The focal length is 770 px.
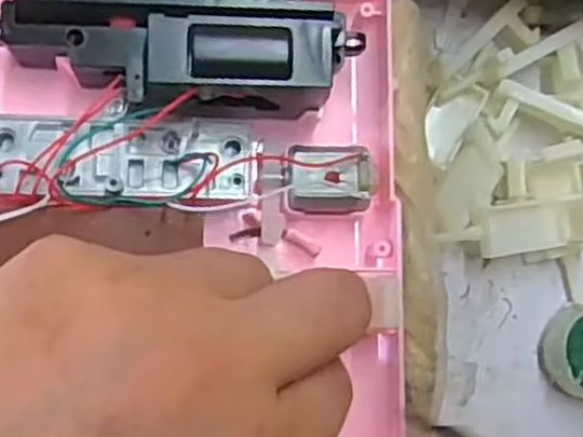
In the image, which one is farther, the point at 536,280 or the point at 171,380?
the point at 536,280

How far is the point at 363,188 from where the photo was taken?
0.231m

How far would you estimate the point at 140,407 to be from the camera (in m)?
0.146

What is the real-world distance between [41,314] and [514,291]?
185mm

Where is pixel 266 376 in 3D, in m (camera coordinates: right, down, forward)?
(-0.005, 0.033, 0.158)

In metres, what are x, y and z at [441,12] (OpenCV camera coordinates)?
(0.055, -0.076, 0.289)

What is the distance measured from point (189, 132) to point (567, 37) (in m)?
0.139

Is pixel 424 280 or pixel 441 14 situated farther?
pixel 441 14

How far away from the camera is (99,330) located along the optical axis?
0.501ft

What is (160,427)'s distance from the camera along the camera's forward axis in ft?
0.479

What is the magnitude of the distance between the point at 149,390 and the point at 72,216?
9.5cm

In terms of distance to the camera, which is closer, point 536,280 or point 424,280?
point 424,280

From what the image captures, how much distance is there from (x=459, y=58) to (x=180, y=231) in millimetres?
117

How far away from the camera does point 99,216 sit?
0.230 m

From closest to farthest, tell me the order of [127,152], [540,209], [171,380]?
[171,380]
[127,152]
[540,209]

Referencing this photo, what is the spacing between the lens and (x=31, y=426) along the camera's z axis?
14.7 cm

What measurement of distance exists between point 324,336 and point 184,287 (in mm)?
33

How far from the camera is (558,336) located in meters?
0.273

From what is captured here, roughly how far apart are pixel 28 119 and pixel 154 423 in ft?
0.390

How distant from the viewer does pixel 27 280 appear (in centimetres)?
16.2

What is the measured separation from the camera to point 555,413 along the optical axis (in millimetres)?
282

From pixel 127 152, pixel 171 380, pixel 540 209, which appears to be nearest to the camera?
pixel 171 380

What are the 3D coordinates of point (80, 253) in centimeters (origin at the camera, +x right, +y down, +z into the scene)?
(-4.5, 0.7, 16.5)
